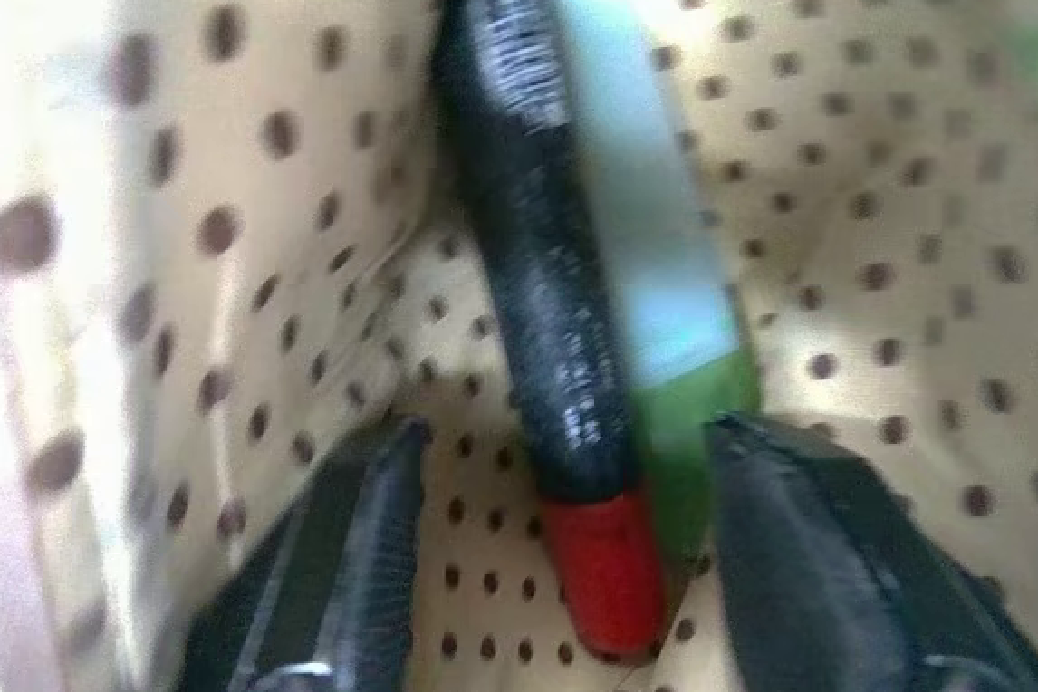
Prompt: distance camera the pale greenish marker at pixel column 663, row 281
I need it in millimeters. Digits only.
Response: 113

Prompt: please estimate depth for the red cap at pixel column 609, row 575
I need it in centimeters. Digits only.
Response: 11.0

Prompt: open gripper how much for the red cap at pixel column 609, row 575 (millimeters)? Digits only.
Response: 15

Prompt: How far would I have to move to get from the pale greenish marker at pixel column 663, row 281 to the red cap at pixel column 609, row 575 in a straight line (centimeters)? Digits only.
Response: 4.7

